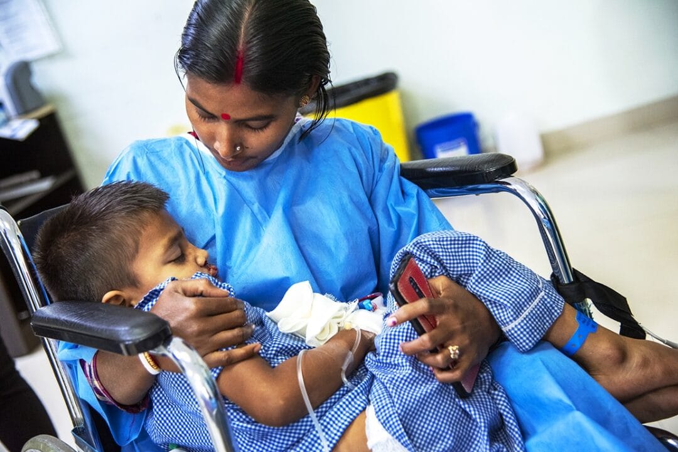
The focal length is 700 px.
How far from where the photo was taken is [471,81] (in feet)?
12.1

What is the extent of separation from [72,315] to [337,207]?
565 mm

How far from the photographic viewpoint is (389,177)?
1415 millimetres

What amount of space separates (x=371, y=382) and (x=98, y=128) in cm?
294

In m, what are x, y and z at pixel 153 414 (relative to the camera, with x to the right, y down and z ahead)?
(-0.31, 0.31, 1.17)

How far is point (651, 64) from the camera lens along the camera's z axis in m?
3.57

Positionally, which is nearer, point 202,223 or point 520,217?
point 202,223

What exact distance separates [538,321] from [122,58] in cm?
299

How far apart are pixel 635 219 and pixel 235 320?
2.08 m

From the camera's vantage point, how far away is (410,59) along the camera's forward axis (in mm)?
3688

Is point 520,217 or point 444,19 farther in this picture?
point 444,19

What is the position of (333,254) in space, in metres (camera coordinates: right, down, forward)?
(-0.01, 0.05, 1.33)

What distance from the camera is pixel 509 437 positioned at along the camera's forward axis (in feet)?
3.39

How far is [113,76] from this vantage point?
11.7ft

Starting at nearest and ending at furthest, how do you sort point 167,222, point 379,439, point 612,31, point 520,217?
point 379,439
point 167,222
point 520,217
point 612,31

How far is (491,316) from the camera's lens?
1.10 meters

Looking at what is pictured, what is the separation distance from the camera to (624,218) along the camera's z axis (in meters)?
2.69

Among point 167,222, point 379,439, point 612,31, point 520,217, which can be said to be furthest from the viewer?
point 612,31

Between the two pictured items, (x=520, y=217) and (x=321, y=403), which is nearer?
(x=321, y=403)

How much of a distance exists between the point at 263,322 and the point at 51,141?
2772 millimetres

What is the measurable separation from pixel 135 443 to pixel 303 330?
375mm

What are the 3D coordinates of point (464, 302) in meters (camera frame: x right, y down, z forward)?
(0.19, 0.12, 1.07)

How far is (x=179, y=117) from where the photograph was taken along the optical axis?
3.63 metres
